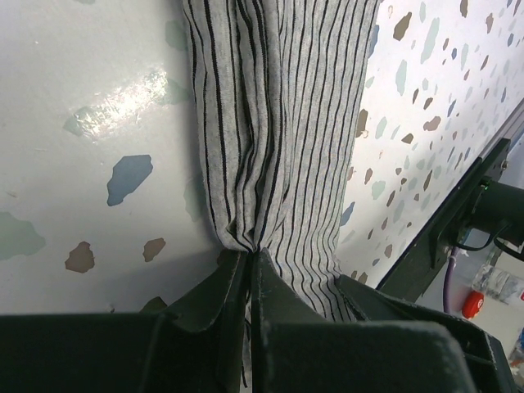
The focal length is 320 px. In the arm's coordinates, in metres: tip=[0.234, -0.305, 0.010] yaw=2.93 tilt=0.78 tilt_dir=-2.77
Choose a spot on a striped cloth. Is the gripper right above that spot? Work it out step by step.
Striped cloth: pixel (279, 65)
Where the gripper would land: (243, 246)
Gap right in the image ≈ 0.011 m
Gap up in the image ≈ 0.080 m
Image right, in the arm's axes = (cos(yaw), sin(yaw)) = (cos(2.93), sin(2.93)) = (-0.978, 0.210)
Image up, in the arm's axes = (-sin(yaw), cos(yaw)) = (-0.210, -0.978)
Move = gap right × image right + gap up × image up = 0.011 × (-0.978, 0.210) + 0.080 × (-0.210, -0.978) = (-0.028, -0.076) m
New position = tip + move = (0.234, -0.305) + (-0.028, -0.076) = (0.206, -0.381) m
Length of the move = √((-0.028)² + (-0.076)²) = 0.081 m
Lined up (within 0.02 m)? 0.081 ≥ 0.02, so no
